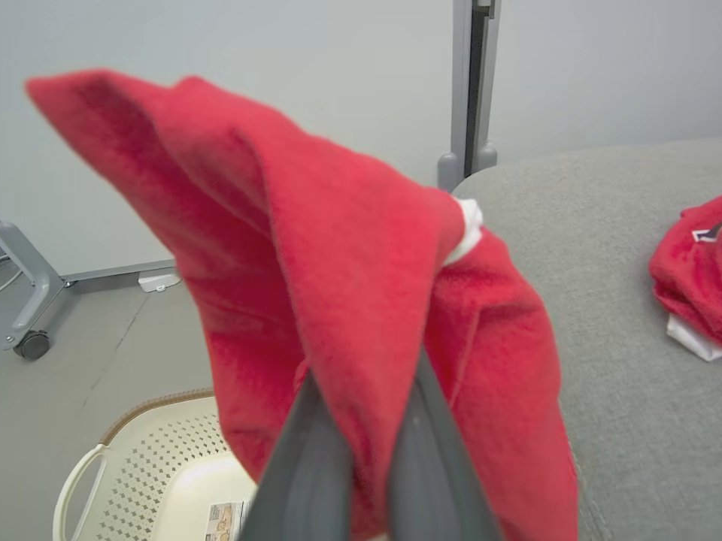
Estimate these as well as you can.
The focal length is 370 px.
| point column 574, row 419 camera depth | 22.2 cm |
| Distance (point column 163, row 468, point column 704, row 146) | 83.9 cm |
| distance from camera to the castor leg seen at column 34, row 341 | 79.1 cm |
